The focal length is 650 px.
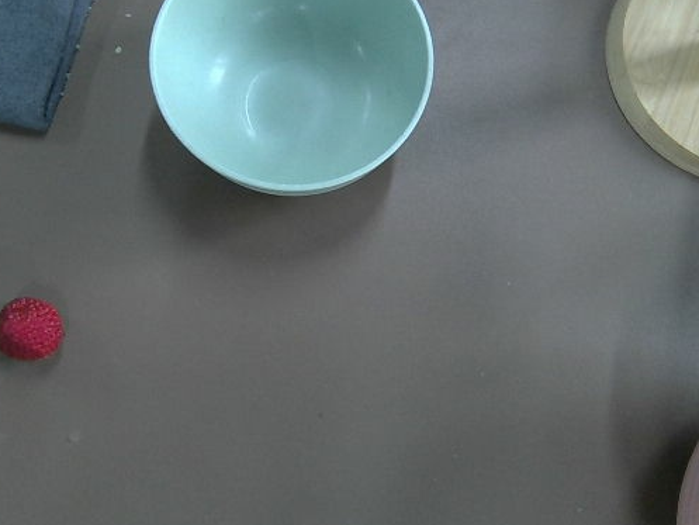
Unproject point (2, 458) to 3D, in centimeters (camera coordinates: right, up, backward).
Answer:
(-17.3, -9.8, -32.0)

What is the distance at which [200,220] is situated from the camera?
35.0 centimetres

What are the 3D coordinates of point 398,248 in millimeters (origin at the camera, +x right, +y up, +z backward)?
(27, 8, -353)

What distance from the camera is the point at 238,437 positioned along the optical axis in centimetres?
32.9

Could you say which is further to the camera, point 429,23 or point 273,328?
point 429,23

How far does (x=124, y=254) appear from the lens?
0.344m

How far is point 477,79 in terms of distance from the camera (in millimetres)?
376

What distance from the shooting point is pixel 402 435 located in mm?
333

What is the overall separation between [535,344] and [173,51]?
0.237 m

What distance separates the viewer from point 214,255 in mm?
347

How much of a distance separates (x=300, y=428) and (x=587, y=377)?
6.04 inches

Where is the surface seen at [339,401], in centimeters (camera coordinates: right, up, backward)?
(-0.5, -7.2, -33.5)

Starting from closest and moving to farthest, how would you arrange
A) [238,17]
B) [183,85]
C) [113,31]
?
[183,85] < [238,17] < [113,31]

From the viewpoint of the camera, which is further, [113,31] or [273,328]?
[113,31]

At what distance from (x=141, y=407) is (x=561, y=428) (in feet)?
0.713

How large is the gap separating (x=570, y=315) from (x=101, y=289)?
0.249 meters

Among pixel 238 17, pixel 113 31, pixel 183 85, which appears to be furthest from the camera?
pixel 113 31

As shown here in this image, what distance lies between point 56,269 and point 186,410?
0.101 metres

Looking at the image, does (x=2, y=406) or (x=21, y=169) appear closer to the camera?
(x=2, y=406)

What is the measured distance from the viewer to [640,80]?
14.51 inches

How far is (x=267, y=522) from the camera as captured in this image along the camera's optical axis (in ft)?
1.054

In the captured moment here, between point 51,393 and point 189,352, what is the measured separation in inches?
2.82

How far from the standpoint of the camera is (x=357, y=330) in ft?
1.125
